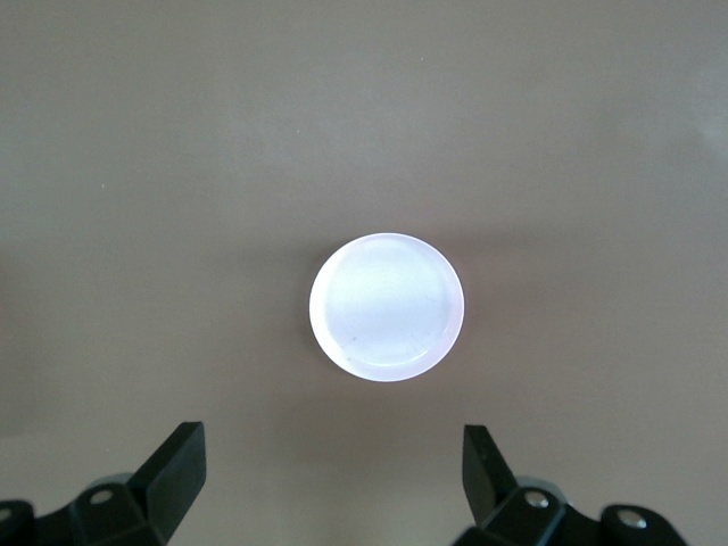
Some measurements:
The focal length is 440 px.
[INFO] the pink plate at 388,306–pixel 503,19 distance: 34.8 cm
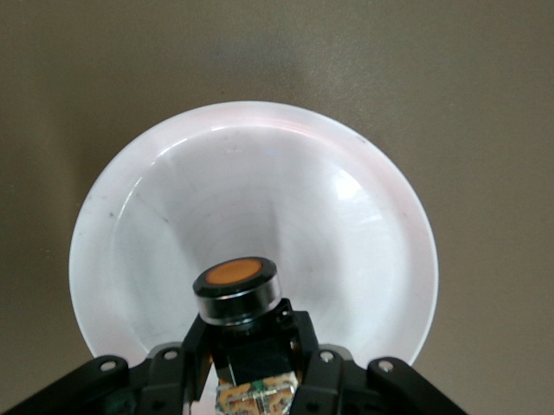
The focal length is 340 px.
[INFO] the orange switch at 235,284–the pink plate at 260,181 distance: 5.9 cm
